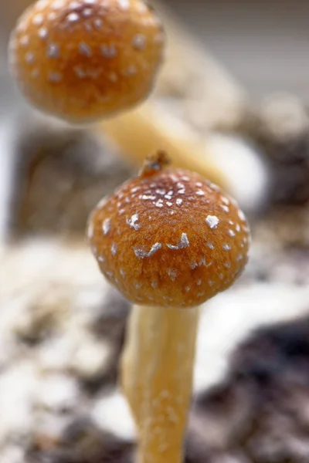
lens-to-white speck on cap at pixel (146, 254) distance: 6.0 centimeters
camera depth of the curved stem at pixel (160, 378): 7.0 centimeters
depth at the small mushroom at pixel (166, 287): 6.0 centimeters
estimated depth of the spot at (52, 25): 6.5 centimeters
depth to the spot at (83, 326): 9.1 centimeters
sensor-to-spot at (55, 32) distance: 6.5 centimeters
